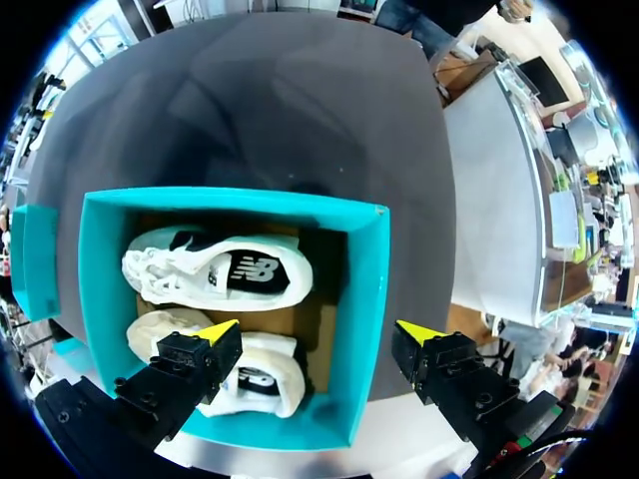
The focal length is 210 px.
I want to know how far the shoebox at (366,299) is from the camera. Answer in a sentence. It's 21 centimeters away.
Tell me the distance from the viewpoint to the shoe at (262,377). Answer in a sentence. That's 25 centimeters.
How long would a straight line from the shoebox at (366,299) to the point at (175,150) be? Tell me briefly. ~39 centimeters
